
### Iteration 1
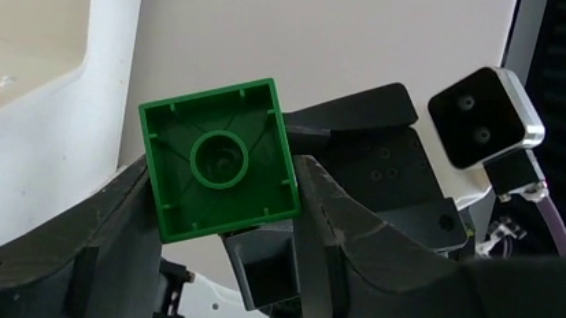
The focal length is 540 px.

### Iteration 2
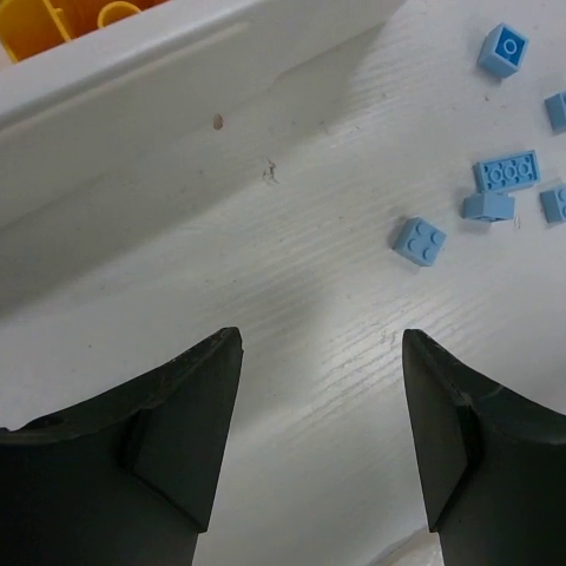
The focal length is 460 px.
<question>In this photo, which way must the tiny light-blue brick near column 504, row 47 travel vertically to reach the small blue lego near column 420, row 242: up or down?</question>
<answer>down</answer>
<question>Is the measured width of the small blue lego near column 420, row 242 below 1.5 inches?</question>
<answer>yes</answer>
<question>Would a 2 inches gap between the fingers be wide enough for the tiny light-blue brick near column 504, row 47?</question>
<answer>yes</answer>
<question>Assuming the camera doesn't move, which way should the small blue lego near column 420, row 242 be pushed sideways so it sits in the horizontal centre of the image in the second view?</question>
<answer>left</answer>
